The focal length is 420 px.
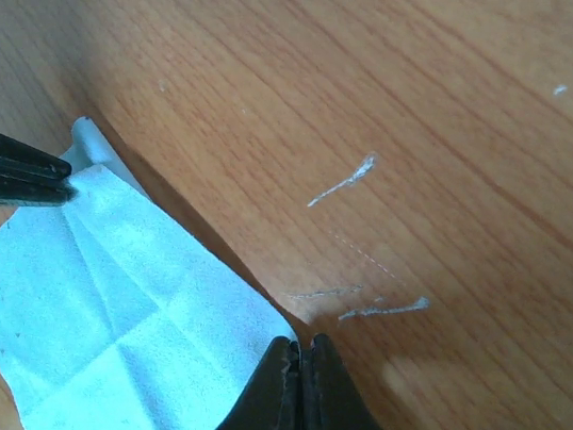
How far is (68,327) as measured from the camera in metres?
0.13

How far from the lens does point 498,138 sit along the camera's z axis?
83mm

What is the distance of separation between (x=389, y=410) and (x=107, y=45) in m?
0.13

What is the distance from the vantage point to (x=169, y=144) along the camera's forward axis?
0.12 m

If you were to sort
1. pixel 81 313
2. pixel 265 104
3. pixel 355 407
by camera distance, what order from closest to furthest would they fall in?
pixel 355 407
pixel 265 104
pixel 81 313

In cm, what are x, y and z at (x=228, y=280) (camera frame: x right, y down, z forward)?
(-1.5, 1.7, 10.9)

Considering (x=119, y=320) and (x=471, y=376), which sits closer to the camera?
(x=471, y=376)

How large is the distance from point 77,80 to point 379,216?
0.11m

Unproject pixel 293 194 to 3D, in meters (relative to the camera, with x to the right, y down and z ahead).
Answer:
(0.002, -0.005, 0.102)

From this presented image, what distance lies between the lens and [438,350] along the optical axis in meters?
0.09

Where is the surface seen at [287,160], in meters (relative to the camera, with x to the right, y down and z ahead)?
(0.000, -0.014, 0.103)

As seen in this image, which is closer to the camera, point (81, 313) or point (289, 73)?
point (289, 73)

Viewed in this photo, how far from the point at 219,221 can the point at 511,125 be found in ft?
0.24

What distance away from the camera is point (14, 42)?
0.496 ft

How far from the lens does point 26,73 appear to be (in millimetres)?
148

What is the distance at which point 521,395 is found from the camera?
0.263 feet

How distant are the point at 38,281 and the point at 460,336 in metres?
0.13

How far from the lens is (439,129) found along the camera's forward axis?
0.287 ft

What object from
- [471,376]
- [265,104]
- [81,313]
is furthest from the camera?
[81,313]

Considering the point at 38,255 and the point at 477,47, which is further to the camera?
the point at 38,255

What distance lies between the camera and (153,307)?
11.7cm

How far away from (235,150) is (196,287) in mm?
38

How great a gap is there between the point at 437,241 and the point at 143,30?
0.10 metres
